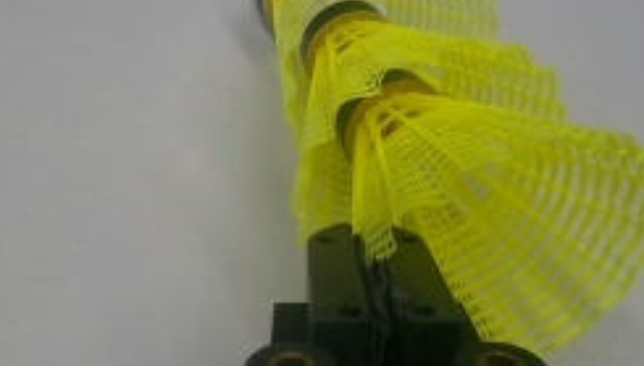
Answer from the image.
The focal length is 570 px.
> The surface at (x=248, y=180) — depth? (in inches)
~6.3 inches.
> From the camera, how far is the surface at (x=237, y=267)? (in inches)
~5.7 inches.
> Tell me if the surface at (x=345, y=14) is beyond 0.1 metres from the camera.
Yep.
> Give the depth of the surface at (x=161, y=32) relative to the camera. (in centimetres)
~19.6 centimetres.
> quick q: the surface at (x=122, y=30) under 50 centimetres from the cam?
Yep.
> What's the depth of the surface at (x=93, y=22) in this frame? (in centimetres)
~19.7 centimetres.
